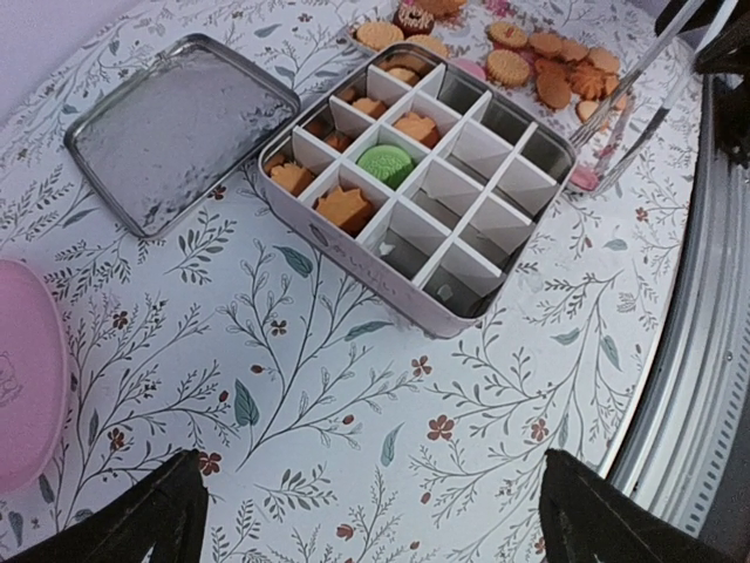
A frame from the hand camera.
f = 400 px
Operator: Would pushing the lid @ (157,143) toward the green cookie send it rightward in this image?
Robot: yes
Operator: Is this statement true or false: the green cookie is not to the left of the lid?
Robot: true
